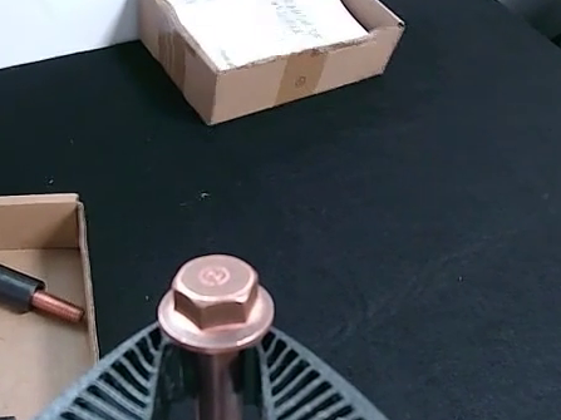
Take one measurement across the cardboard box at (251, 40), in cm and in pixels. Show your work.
Physical size ≈ 22.0 cm
Opposite edges: (156, 57), (393, 15)
Size in the image = √((393 − 156)² + (57 − 15)²) = 241 px
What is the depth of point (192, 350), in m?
0.113
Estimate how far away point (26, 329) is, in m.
0.343
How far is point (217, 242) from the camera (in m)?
0.407
